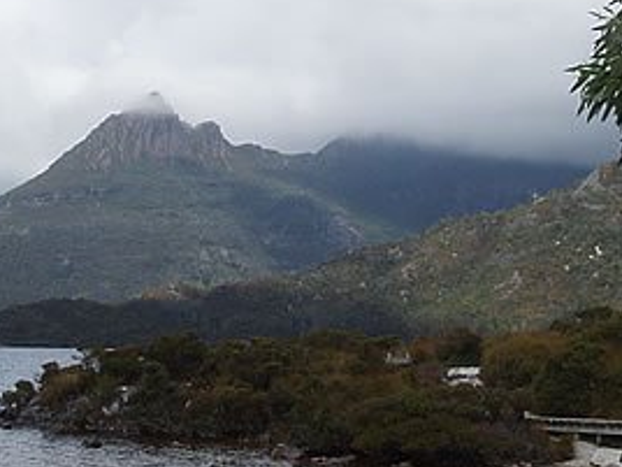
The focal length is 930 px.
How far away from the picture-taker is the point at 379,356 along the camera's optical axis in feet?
166

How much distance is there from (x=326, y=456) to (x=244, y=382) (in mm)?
11345

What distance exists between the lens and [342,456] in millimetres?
36654

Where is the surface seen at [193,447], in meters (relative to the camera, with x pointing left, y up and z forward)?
(5.17, -9.42, 41.37)

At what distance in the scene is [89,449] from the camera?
4106 centimetres

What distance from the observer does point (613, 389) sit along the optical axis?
121 ft

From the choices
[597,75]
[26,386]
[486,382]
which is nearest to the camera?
[597,75]

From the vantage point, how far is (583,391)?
3805cm

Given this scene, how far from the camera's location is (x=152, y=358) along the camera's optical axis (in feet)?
178

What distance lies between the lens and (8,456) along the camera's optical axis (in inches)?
1535

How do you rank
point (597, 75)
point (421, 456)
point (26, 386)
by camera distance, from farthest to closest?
point (26, 386), point (421, 456), point (597, 75)

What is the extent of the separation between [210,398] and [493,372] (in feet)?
45.0

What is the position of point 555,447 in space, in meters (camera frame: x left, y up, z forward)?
(-8.51, -7.42, 32.52)

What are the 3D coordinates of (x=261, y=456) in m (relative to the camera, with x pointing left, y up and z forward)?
(2.01, -8.97, 37.74)

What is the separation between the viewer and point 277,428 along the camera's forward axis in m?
42.3

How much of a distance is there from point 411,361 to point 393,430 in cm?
1707

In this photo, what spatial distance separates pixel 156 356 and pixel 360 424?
2133 centimetres

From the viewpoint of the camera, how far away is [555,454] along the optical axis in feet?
105

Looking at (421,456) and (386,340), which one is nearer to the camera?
(421,456)

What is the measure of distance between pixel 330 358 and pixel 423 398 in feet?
45.6

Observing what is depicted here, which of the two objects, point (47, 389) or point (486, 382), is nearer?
point (486, 382)

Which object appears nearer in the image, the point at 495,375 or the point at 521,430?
the point at 521,430

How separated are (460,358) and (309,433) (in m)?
16.3
